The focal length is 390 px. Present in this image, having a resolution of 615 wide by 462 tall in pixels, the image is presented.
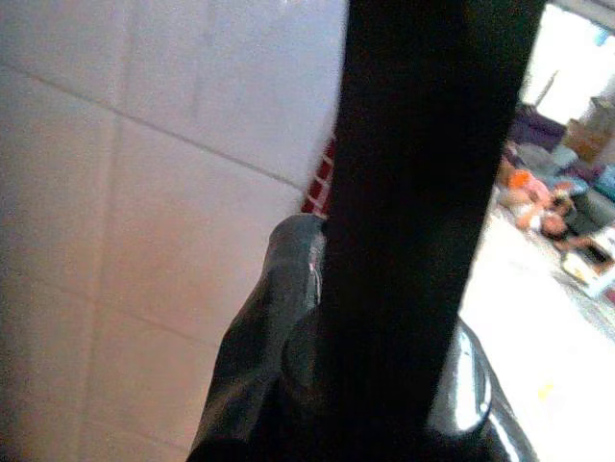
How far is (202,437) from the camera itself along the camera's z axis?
0.060 meters

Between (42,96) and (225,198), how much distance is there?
178mm

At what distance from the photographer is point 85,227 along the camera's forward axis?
0.406 meters

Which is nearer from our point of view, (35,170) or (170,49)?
(170,49)

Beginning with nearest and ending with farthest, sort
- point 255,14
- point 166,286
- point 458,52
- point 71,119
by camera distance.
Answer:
1. point 458,52
2. point 255,14
3. point 71,119
4. point 166,286

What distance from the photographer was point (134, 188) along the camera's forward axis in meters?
0.374

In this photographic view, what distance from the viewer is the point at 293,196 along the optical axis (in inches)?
13.89

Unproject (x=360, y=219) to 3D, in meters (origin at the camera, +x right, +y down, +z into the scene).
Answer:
(0.007, -0.001, 0.051)

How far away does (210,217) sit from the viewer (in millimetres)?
377

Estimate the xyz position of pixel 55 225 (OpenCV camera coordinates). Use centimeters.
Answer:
(-26.6, -0.3, 41.0)

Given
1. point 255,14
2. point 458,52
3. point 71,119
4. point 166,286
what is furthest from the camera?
point 166,286

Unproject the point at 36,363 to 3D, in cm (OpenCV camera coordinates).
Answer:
(-36.6, 18.1, 52.6)

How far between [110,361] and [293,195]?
0.353m

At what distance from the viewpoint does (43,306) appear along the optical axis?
18.59 inches

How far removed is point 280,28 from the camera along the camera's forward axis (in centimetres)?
28.4

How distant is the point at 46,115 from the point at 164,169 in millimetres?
112

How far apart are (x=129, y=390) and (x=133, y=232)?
26.1cm

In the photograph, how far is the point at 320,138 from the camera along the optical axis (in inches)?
12.67

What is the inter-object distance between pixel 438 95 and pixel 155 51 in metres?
0.318

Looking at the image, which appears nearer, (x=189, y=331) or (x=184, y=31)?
(x=184, y=31)

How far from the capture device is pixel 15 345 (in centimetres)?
51.1

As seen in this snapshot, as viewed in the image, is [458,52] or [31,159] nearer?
[458,52]

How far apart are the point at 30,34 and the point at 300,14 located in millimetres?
220
